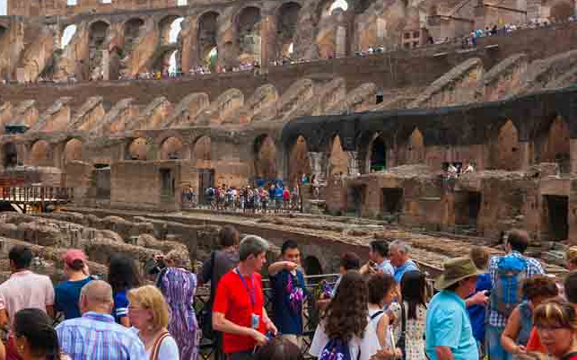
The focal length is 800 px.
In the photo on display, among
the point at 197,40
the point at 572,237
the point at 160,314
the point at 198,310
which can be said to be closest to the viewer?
the point at 160,314

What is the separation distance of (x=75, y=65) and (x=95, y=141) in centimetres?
1886

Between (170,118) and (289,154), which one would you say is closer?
(289,154)

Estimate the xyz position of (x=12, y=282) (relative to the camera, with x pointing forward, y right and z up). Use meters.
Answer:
(5.69, -2.02, -0.75)

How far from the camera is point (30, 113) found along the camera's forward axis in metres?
48.1

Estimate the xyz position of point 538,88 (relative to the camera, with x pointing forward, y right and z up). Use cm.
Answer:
(2659, 794, 290)

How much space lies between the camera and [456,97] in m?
32.2

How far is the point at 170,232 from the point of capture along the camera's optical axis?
20.4 meters

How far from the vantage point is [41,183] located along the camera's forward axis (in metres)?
37.4

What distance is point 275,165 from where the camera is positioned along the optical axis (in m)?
34.4

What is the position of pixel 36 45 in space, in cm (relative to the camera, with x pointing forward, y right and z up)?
(5705, -1828, 977)

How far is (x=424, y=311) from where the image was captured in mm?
6074

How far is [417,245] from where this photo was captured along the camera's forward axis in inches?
665

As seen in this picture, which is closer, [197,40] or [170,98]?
[170,98]

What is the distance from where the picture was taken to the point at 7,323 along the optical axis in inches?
227

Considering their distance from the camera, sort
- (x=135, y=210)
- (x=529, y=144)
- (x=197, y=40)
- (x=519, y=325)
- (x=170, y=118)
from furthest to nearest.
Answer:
(x=197, y=40)
(x=170, y=118)
(x=135, y=210)
(x=529, y=144)
(x=519, y=325)

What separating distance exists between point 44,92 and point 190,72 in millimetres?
9592

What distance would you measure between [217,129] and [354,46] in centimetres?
1432

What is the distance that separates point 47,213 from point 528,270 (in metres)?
27.6

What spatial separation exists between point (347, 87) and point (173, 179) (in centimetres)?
1292

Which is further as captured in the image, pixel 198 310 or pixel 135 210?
pixel 135 210

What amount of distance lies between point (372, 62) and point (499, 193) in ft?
69.9

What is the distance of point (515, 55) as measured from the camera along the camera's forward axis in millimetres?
32444
